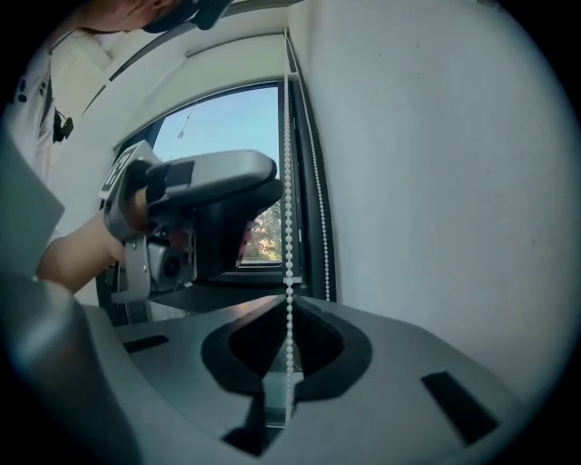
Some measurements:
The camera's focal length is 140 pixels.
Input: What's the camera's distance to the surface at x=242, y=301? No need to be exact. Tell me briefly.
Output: Somewhere near 238 millimeters.
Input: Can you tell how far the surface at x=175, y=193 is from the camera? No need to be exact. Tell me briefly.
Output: About 72 millimeters.
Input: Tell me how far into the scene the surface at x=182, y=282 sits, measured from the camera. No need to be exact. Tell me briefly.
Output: I'd say 109 millimeters.
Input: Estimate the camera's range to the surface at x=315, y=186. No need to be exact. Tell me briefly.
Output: Looks like 216 millimeters.
